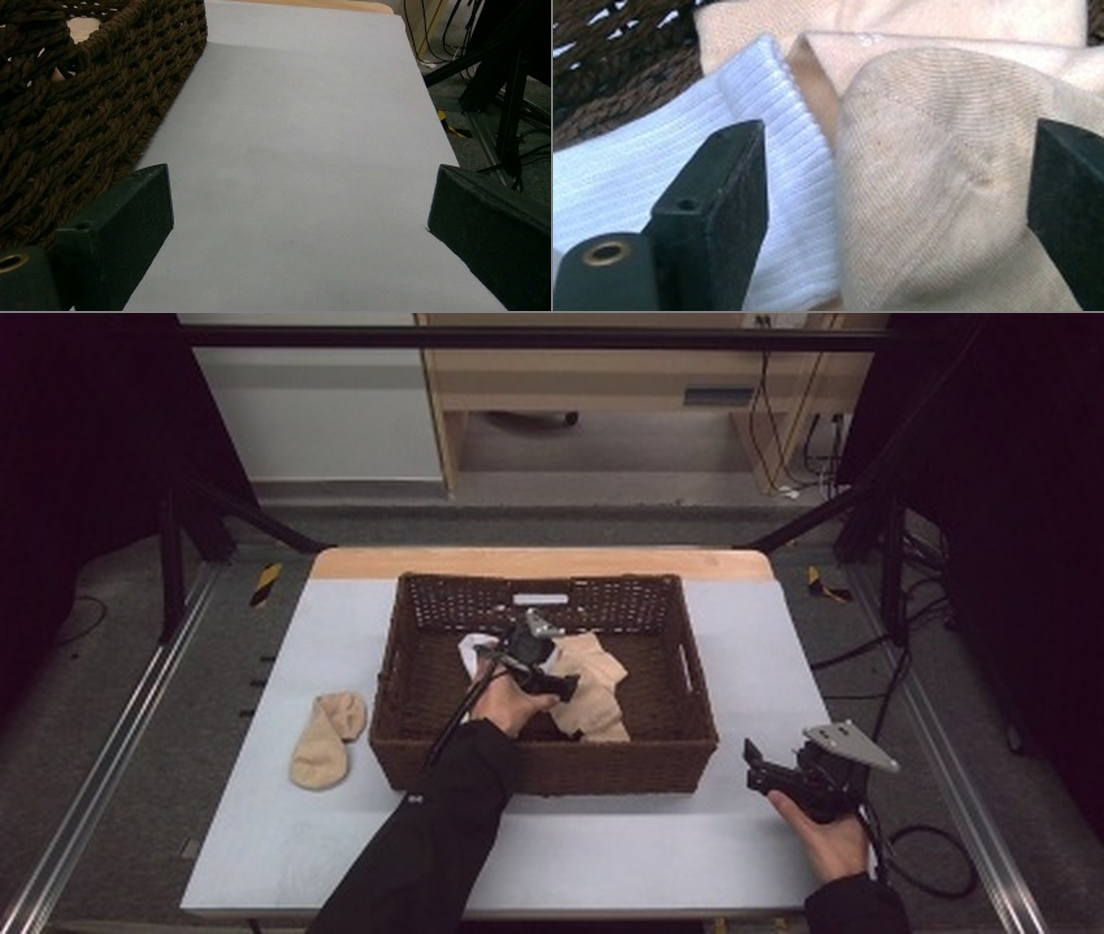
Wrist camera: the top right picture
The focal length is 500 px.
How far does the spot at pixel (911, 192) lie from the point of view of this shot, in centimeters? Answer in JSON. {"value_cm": 10.6}
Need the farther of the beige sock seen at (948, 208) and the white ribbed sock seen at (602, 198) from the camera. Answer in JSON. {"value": "white ribbed sock"}
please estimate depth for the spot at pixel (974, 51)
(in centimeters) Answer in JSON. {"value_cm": 11.6}
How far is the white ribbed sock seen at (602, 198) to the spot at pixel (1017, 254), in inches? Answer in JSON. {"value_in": 4.1}
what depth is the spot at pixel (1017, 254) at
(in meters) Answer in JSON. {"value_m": 0.111}
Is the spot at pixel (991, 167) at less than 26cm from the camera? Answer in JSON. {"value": true}
